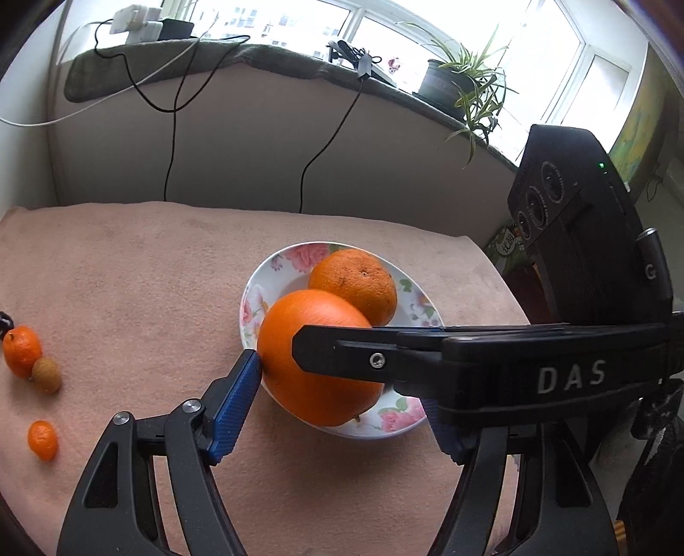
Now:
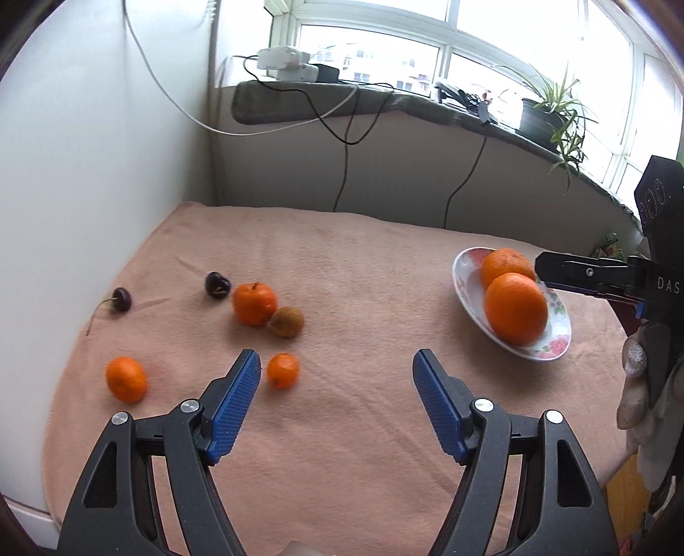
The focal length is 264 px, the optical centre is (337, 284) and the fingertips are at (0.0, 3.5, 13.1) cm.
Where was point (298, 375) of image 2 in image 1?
[58, 445]
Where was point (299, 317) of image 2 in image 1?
[51, 372]
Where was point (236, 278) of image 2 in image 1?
[20, 313]
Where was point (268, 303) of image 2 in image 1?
[24, 357]
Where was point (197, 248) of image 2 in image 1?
[4, 271]
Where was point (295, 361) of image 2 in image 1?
[52, 429]
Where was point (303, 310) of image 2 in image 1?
[64, 356]
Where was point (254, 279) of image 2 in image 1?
[33, 312]
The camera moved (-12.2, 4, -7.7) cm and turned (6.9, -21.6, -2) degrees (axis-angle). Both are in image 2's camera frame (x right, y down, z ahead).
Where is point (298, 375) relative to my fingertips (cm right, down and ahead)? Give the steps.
In image 1: (58, 445)
Lens distortion: too large to triangulate
Depth ≈ 19.6 cm
Right of the camera ≈ -3.1 cm
Down from the camera ≈ 7.1 cm
Offset = (right, down, depth) - fingertips = (-3.1, 7.1, 19.6) - (0.0, 3.5, 13.1) = (-3.1, 3.6, 6.5) cm
Would closing now pinch that exact spot? no
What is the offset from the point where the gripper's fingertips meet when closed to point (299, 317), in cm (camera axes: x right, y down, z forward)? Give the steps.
In image 1: (51, 372)
Lens distortion: too large to triangulate
Depth ≈ 21.9 cm
Right of the camera = (x - centre x) · depth / focal length = (299 - 337) · 21.9 / 264 = -3.2 cm
Down from the camera = (y - centre y) · depth / focal length = (317 - 284) · 21.9 / 264 = 2.7 cm
Offset = (right, down, depth) - fingertips = (-3.2, 2.7, 21.9) - (0.0, 3.5, 13.1) = (-3.2, -0.8, 8.8) cm
Would closing now pinch that exact spot? no
